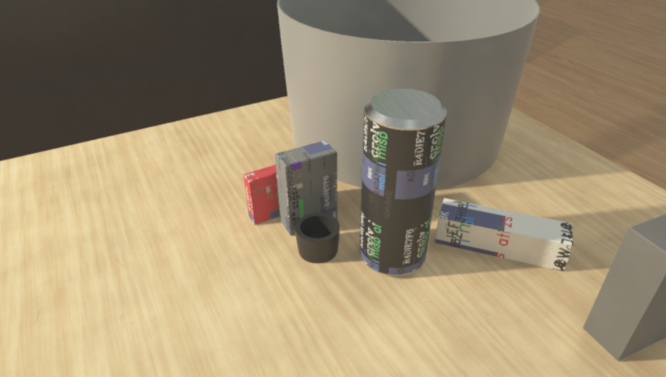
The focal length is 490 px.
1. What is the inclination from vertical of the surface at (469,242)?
0°
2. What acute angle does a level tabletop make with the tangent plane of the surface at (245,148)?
0°
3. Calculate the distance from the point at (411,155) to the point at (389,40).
35 centimetres
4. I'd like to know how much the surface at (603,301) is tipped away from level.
90°
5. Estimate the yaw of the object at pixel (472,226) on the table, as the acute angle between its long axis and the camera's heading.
70°
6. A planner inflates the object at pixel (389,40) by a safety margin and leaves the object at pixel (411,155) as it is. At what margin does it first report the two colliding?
5 centimetres
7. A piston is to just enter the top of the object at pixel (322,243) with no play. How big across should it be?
3 centimetres
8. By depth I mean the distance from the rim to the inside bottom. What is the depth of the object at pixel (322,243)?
2 centimetres
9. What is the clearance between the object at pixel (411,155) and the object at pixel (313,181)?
4 centimetres
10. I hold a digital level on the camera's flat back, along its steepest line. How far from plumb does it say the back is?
36°
